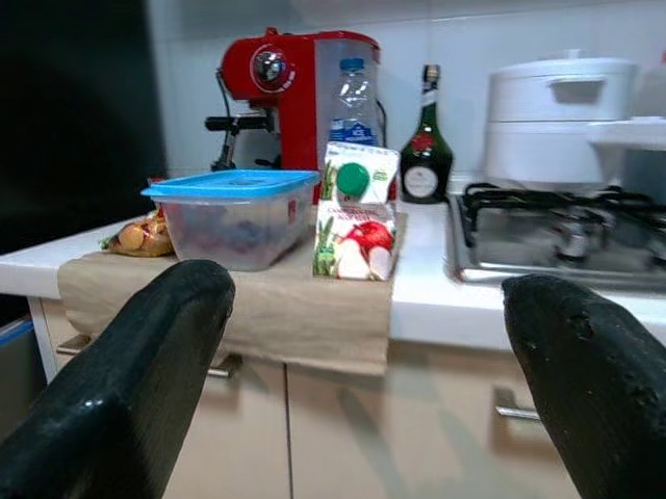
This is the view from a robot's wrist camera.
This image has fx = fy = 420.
the spot at pixel (167, 107) range from camera	95.0 centimeters
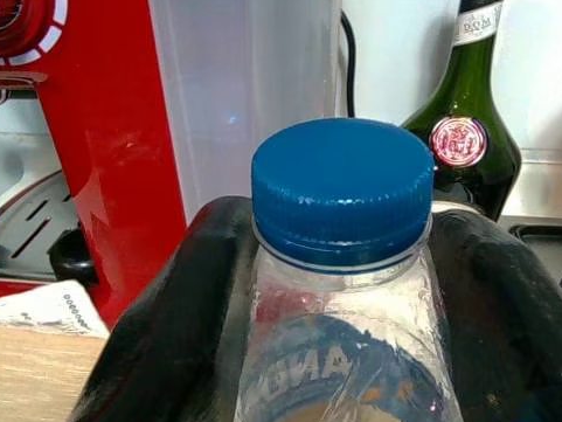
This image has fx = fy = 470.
the spot at pixel (102, 125) range from camera	21.8 centimeters
